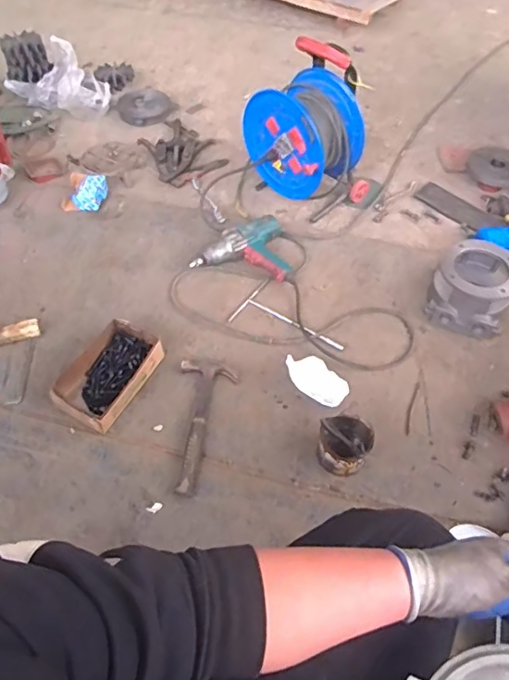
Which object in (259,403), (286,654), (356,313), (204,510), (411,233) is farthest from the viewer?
(411,233)

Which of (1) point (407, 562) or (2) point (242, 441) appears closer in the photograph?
(1) point (407, 562)

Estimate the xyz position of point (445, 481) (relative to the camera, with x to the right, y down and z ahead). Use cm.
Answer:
(38.0, 28.1, 104.6)

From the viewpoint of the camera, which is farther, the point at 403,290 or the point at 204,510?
the point at 403,290

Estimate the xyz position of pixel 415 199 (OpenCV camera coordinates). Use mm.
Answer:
(485, -424, 1591)

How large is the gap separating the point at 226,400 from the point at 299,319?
0.951 feet

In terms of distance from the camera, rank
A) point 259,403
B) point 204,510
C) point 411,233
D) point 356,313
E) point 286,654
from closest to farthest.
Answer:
point 286,654
point 204,510
point 259,403
point 356,313
point 411,233

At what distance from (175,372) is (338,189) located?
0.753m

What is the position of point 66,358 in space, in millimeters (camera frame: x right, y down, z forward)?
(-432, 41, 1206)

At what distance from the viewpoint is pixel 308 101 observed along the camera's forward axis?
1.430 m

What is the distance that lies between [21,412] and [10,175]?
0.854 m

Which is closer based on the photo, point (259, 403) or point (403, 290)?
point (259, 403)

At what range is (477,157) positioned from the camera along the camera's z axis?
1659 mm

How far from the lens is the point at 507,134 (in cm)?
181.5

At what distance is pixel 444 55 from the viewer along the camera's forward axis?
2.187 meters

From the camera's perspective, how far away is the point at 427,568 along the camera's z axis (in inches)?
19.59

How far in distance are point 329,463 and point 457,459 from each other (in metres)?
0.275

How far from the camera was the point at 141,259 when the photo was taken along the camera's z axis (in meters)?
1.421

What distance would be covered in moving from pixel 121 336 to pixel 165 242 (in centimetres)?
36.4

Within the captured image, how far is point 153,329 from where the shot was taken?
1.267m

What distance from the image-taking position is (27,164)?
165.2cm

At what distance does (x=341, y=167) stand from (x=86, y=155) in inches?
32.10

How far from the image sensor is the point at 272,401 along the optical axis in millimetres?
1148
